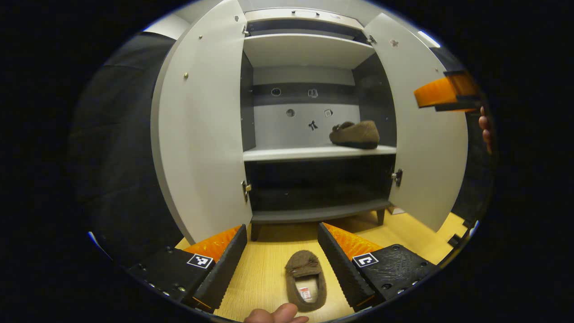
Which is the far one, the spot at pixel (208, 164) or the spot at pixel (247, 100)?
Between the spot at pixel (208, 164) and the spot at pixel (247, 100), the greater distance from the camera belongs to the spot at pixel (247, 100).
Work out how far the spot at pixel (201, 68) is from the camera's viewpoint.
The spot at pixel (201, 68) appears at a camera distance of 148 millimetres.
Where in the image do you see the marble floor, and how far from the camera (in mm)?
I don't see any marble floor in this image.
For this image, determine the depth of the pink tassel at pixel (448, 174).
I'd need a view that shows the pink tassel, and this one doesn't.
